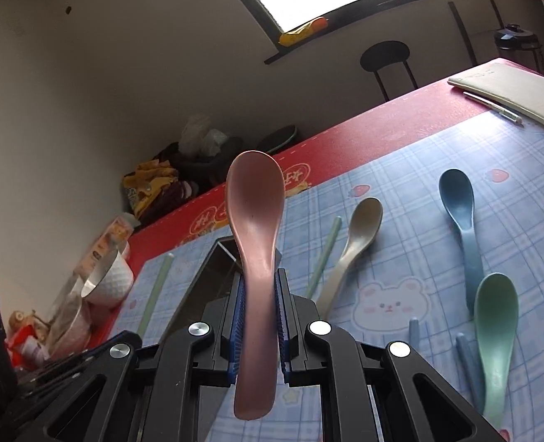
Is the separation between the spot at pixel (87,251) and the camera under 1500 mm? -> yes
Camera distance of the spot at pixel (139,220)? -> 871 mm
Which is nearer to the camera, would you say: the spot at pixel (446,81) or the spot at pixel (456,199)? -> the spot at pixel (456,199)
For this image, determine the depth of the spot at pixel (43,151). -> 687 mm
